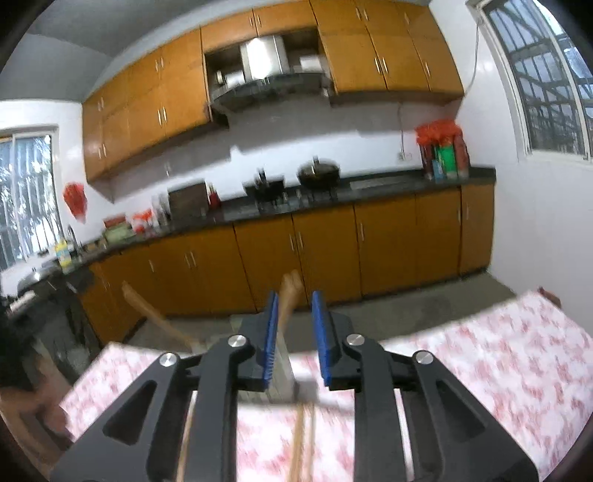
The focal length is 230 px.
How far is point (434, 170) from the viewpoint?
1503mm

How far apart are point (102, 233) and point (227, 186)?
1.515 meters

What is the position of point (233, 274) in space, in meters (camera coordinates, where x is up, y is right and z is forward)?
(-0.225, -0.422, 1.525)

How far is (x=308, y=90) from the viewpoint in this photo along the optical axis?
4.960ft

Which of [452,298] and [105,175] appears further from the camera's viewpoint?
[105,175]

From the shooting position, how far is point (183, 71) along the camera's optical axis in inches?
50.05

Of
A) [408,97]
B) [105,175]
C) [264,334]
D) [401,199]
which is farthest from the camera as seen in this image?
[105,175]

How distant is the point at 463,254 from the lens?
1.368m

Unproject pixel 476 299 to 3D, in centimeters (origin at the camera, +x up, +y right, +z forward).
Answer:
(-40.7, 128.5, 119.5)

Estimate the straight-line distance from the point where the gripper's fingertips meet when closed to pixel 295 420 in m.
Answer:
0.278

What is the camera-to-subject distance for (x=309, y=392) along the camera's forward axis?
0.324 metres

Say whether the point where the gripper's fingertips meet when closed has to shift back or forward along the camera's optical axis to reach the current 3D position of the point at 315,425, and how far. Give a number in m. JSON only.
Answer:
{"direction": "forward", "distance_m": 0.129}

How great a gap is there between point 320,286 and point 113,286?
1.674 m

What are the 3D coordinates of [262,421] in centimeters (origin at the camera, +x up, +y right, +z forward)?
(-28.4, -5.1, 27.6)

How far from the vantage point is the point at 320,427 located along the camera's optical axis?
0.831 ft

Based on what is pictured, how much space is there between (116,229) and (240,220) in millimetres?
1526

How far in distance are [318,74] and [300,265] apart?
1298mm

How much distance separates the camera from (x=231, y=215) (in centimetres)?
153.6

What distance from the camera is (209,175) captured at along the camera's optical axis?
1895 mm

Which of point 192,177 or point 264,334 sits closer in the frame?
point 264,334

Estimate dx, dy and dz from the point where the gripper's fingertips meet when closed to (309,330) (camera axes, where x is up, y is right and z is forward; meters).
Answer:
(-0.543, 0.094, 1.291)

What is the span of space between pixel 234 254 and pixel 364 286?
0.912m

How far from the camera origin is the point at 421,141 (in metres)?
1.575

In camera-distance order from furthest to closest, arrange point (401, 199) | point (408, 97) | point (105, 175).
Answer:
1. point (105, 175)
2. point (408, 97)
3. point (401, 199)

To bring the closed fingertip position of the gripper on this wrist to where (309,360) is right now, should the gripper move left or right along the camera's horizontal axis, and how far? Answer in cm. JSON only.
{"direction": "right", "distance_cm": 2.7}

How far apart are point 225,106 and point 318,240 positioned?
1.249 metres
